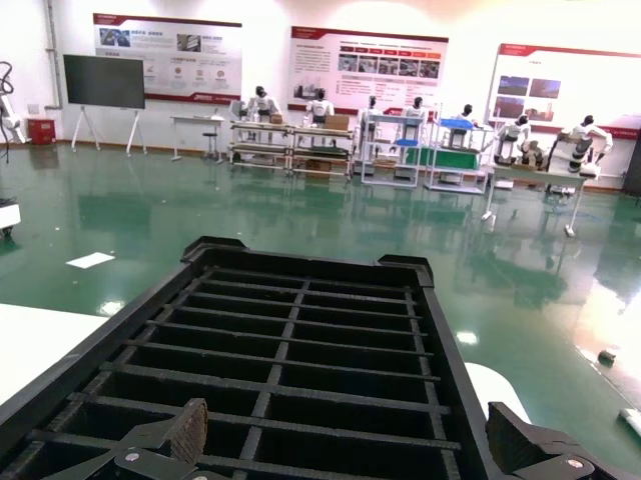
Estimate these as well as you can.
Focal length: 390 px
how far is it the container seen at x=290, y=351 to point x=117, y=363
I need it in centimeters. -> 16.1 centimeters
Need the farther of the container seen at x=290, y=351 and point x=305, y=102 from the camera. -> Point x=305, y=102
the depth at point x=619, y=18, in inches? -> 217.9 inches
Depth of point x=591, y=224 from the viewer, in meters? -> 4.841 meters
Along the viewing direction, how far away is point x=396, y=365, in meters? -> 0.384 meters
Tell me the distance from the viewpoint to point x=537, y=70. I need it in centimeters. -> 577.1 centimeters
